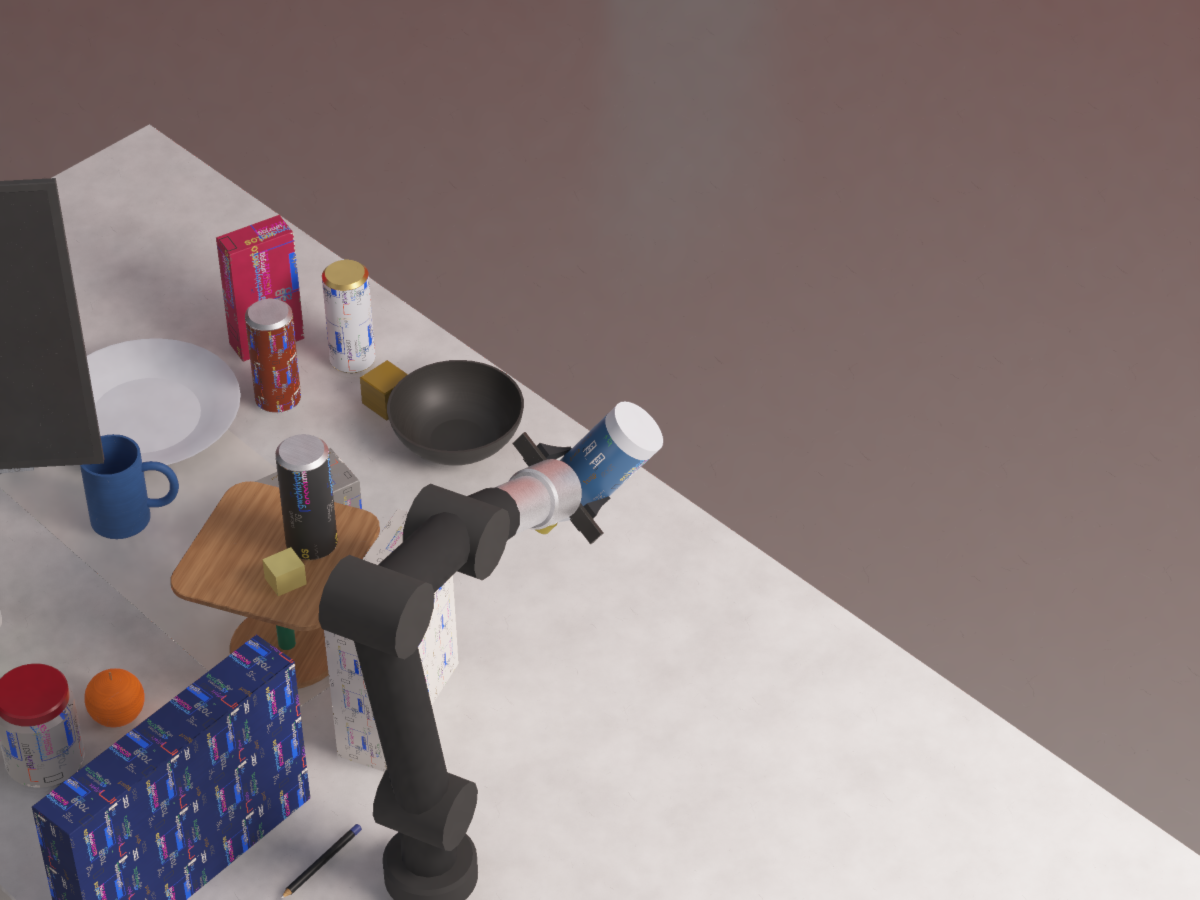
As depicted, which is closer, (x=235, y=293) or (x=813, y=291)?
(x=235, y=293)

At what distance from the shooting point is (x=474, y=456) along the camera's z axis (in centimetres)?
328.6

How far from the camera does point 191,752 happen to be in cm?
278.5

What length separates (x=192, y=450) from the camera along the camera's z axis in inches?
131.09

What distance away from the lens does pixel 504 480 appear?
3319mm

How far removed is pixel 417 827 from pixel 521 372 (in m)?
1.749

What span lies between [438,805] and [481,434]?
0.672 meters

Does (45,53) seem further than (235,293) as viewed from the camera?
Yes

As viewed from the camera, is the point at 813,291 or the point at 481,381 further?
the point at 813,291

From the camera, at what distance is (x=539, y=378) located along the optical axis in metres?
4.479

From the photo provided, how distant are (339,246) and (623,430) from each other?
1.881 meters

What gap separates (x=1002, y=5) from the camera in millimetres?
5165

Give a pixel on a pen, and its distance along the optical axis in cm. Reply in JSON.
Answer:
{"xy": [322, 860], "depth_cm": 292.2}

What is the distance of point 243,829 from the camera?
2.918m

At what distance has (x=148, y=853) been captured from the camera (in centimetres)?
280.8

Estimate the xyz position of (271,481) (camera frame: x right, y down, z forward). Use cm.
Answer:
(-35.4, 3.4, 320.9)

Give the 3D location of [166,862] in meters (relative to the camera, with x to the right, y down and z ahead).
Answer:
(-0.414, 0.394, 2.839)

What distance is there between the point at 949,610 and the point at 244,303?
1207mm
